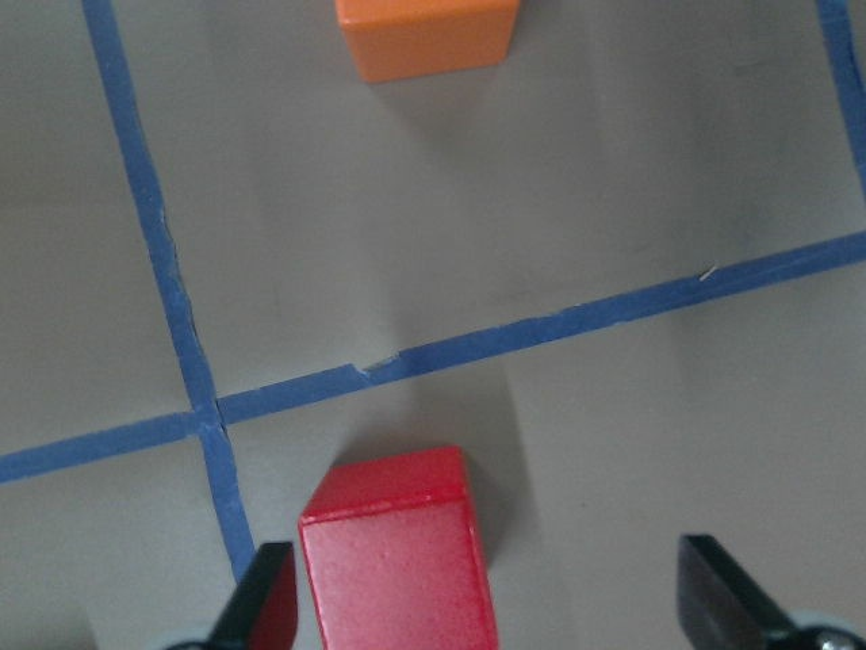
wrist-cam TCP alignment to the orange block @ [425, 34]: 0.015m left, 0.137m up
gripper lateral delta to the red block @ [391, 550]: 0.024m left
the red block @ [391, 550] distance along gripper axis: 0.011m
